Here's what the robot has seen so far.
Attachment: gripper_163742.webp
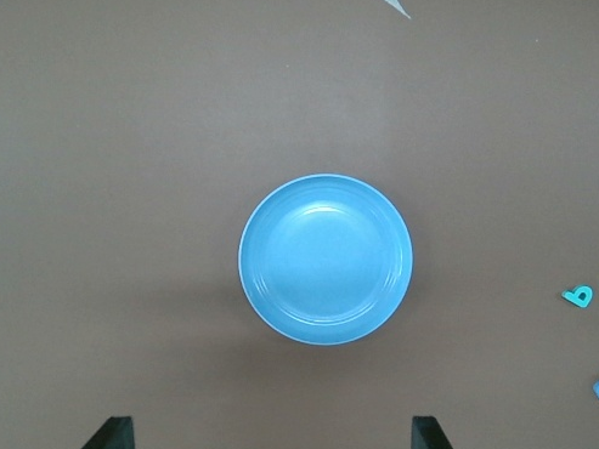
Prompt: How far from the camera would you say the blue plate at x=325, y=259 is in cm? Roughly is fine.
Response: 55

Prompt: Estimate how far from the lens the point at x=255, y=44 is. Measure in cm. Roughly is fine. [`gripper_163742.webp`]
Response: 54

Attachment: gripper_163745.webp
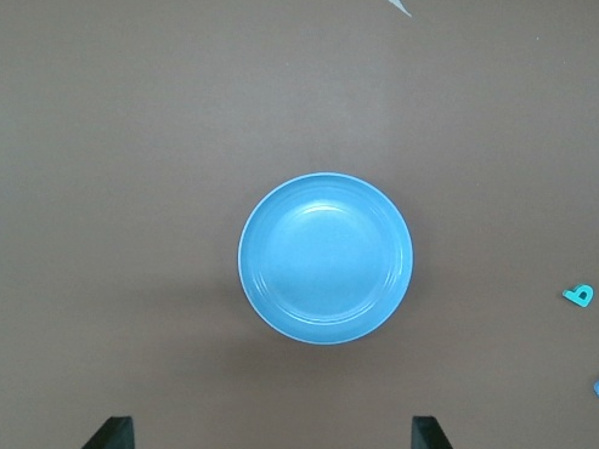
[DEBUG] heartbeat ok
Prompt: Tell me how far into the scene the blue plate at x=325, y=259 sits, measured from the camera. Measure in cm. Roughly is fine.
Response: 55

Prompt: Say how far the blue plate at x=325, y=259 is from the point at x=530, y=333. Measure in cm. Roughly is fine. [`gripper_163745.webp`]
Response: 27

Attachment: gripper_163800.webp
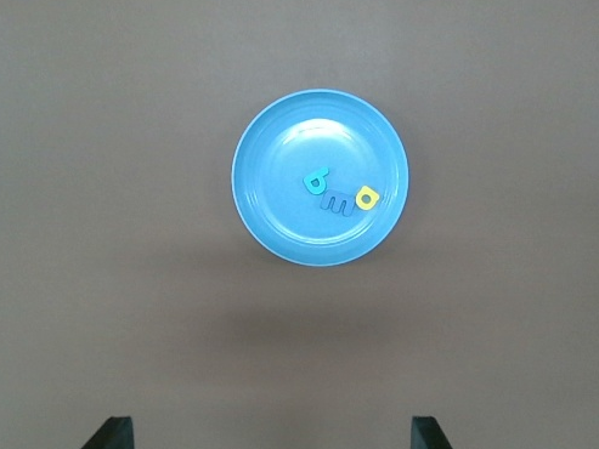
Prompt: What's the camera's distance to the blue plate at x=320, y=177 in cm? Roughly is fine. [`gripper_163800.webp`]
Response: 54

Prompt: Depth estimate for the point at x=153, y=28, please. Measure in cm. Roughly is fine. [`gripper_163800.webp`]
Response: 53

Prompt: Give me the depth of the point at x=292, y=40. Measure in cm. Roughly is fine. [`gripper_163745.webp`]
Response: 54

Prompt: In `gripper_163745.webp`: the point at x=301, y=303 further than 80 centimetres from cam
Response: no

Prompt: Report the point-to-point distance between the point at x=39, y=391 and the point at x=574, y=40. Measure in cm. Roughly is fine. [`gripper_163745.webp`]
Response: 75

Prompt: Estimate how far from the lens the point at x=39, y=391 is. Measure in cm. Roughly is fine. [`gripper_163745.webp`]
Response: 56

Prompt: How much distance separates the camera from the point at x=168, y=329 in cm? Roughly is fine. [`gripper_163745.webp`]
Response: 56

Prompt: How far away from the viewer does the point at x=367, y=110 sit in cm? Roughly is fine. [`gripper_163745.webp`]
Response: 54

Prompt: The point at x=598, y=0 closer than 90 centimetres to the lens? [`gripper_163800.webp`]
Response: yes

